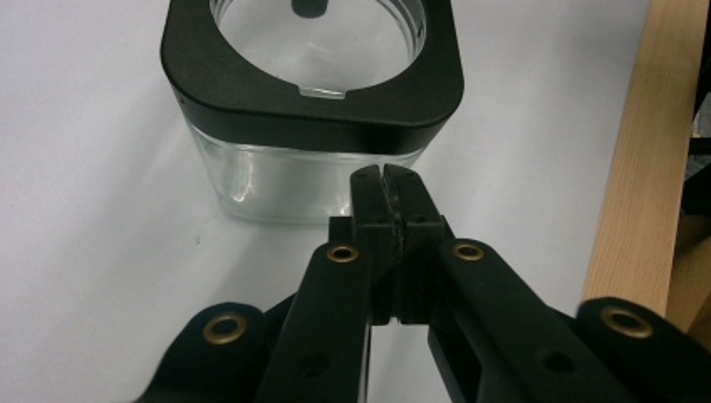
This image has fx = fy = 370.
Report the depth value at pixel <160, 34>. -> 178mm
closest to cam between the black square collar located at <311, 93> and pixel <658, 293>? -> the black square collar located at <311, 93>
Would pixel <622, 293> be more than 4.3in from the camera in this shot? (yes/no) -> yes
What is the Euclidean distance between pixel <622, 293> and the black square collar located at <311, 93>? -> 195mm
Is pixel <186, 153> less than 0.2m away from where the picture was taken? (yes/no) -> yes
